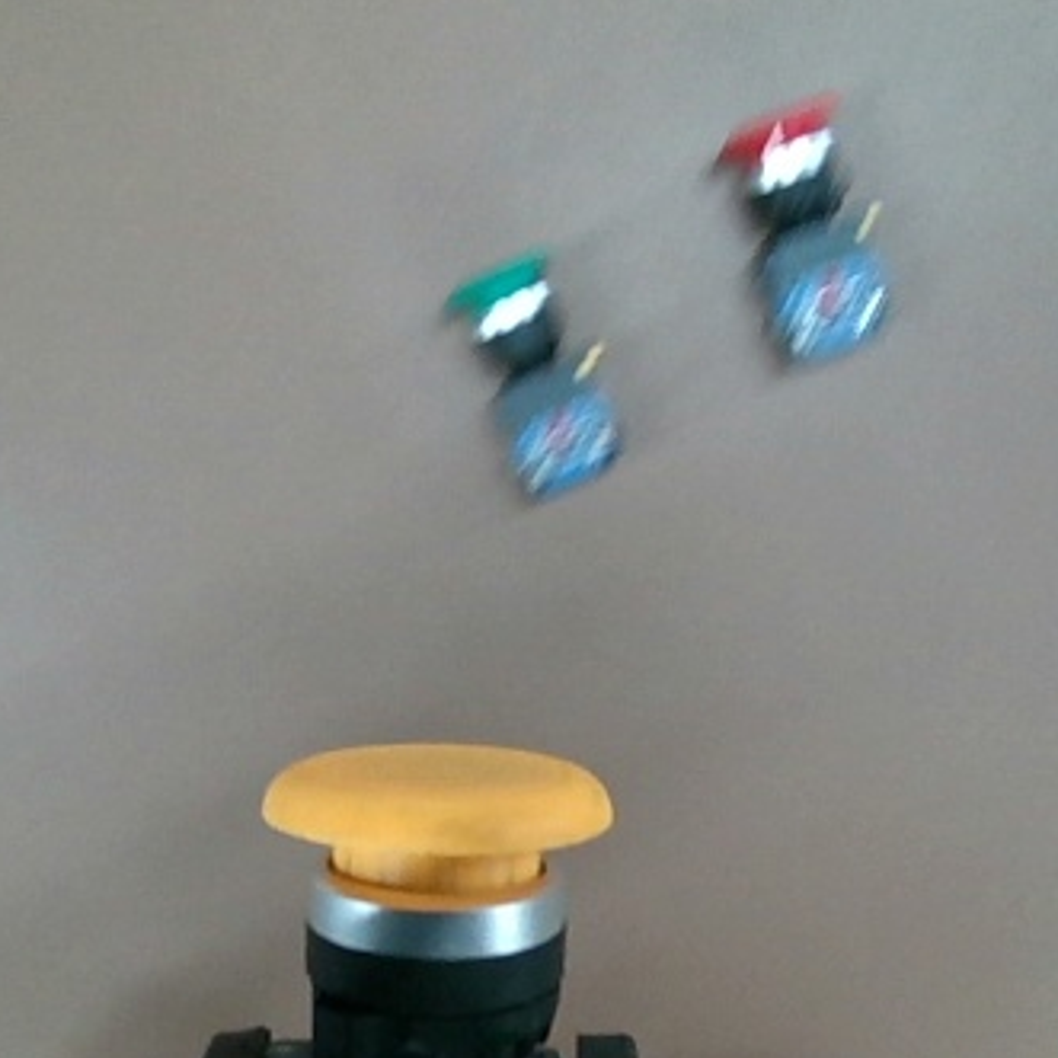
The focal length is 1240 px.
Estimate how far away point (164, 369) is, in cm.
46.6
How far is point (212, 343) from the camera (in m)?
0.463
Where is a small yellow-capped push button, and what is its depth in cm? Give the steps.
Position in the image: (442, 819)
Edge pixels: (270, 823), (608, 823)
Size in pixels = 608 - 270 = 338 px
Physical size ≈ 4.3 cm
Depth = focal length × physical size / size in pixels = 1240 × 4.3 / 338 = 15.8 cm
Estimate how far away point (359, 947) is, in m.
0.139
